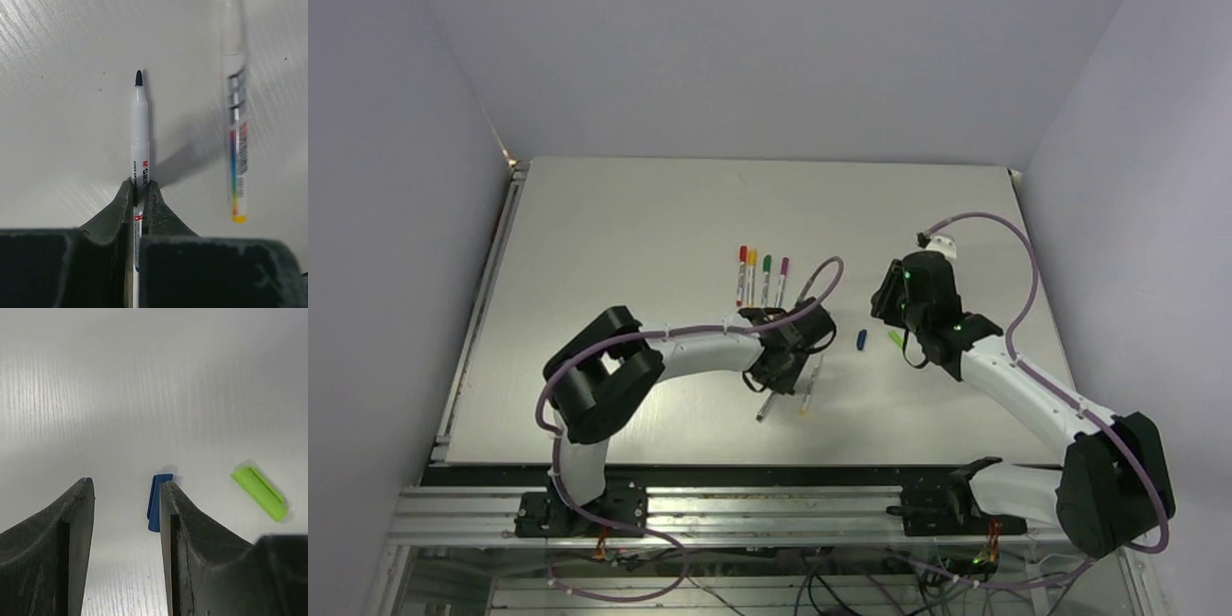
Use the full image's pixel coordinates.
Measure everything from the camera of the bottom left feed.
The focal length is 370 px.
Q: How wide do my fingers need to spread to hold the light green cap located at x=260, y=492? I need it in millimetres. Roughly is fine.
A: 16 millimetres
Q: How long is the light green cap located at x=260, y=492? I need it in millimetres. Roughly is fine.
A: 41 millimetres
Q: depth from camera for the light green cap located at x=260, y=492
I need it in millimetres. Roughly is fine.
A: 235 millimetres
